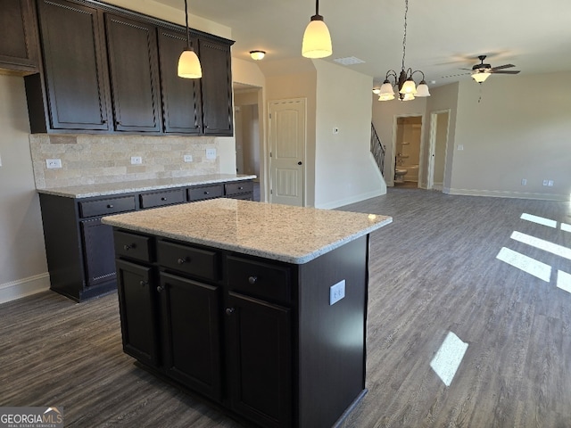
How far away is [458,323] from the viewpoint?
8.81ft

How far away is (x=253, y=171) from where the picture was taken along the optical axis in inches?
468

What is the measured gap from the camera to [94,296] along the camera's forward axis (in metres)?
3.14

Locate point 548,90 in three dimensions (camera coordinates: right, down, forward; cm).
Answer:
(577, -271, 791)

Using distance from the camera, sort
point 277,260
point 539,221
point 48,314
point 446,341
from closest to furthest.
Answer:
point 277,260 → point 446,341 → point 48,314 → point 539,221

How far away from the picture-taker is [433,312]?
2.86m

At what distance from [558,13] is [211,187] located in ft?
15.0

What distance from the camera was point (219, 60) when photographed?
430cm

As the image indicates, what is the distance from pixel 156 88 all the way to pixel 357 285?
9.99 ft

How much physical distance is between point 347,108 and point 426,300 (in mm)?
5339

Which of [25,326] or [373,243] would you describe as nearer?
[25,326]

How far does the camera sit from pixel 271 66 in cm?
668

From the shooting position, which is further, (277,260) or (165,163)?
(165,163)

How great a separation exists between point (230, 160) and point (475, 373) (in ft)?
12.7

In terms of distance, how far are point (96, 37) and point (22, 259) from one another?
6.79ft

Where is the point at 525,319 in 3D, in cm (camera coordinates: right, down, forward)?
(181, 80, 272)

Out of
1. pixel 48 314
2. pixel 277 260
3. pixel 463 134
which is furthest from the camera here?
pixel 463 134

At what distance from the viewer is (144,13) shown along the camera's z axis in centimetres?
355

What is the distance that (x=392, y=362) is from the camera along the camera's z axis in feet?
7.28

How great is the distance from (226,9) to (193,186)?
205cm

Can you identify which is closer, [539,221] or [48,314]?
[48,314]

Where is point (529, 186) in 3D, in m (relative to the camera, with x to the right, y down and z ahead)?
(5.68, -0.63, 8.38)

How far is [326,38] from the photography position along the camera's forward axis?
190 cm
